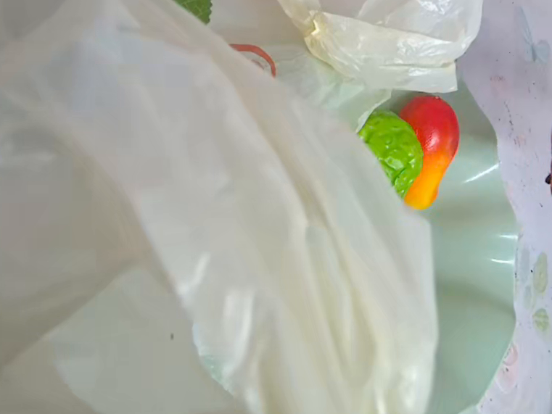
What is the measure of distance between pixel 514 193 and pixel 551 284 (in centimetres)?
11.0

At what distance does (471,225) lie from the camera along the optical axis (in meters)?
0.367

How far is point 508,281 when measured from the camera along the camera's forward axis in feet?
1.161

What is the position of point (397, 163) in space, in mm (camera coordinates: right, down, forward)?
(71, -24, 278)

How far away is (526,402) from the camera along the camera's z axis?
1.503 ft

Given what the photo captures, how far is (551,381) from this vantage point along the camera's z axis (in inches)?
19.48

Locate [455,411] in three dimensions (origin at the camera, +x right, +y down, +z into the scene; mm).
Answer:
(105, 110, 291)

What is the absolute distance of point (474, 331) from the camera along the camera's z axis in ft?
1.092

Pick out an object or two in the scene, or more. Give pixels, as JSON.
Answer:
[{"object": "plastic bag", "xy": [79, 143]}]

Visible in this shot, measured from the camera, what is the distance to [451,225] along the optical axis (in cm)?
37.3

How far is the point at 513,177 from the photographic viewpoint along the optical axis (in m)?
0.507

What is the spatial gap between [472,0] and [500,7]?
380 mm

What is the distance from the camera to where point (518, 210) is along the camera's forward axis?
19.90 inches
